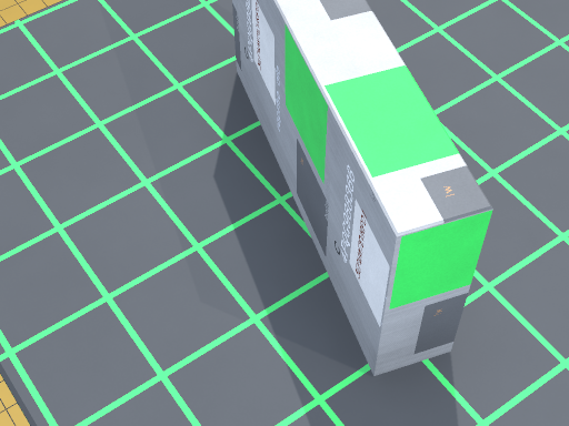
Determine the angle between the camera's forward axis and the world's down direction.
37 degrees
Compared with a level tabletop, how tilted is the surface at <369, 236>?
90 degrees
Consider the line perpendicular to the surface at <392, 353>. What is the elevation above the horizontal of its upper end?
0 degrees
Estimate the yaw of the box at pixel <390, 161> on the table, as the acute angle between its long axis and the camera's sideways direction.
71 degrees
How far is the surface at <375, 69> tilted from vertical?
90 degrees
